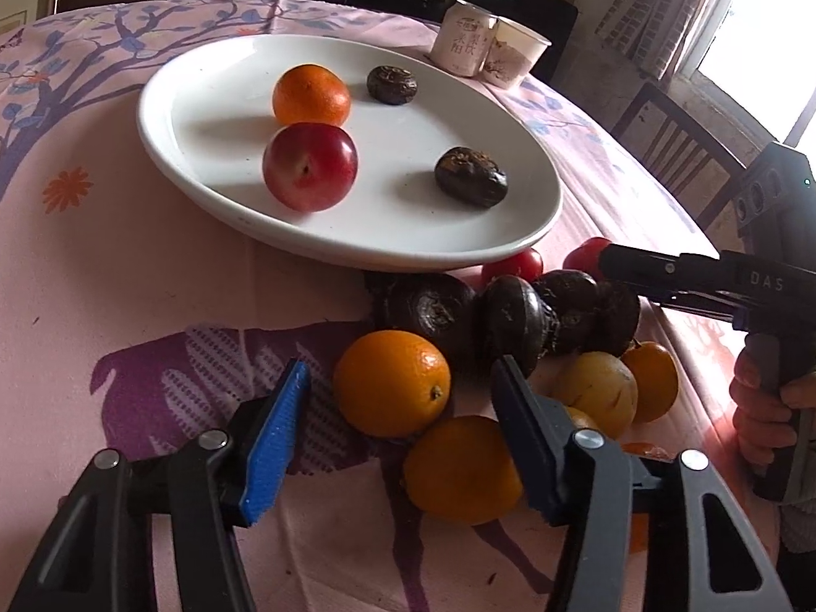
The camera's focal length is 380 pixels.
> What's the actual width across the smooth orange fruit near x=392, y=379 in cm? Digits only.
3.7
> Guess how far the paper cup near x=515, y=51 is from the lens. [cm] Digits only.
38.8
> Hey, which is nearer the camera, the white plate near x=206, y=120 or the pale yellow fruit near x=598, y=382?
pale yellow fruit
